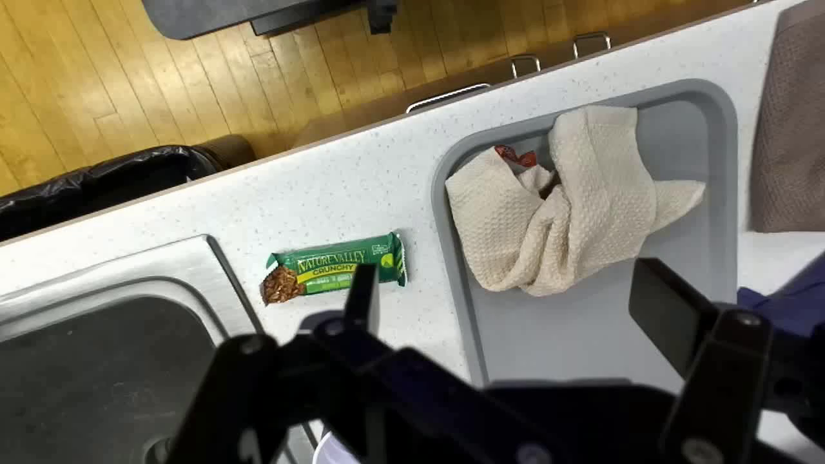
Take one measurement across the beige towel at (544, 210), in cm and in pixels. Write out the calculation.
Actual span ≈ 18.1 cm
Edges: (463, 250), (642, 163)
Span in the image = √((642 − 463)² + (250 − 163)²) = 199 px
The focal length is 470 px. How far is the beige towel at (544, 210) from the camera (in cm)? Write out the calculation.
Distance = focal length × actual span / span in the image = 470 × 18.1 / 199 = 42.7 cm
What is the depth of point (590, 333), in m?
0.52
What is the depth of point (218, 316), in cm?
44.8
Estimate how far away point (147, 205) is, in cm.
40.8
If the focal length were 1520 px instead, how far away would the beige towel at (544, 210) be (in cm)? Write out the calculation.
Distance = focal length × actual span / span in the image = 1520 × 18.1 / 199 = 138.3 cm
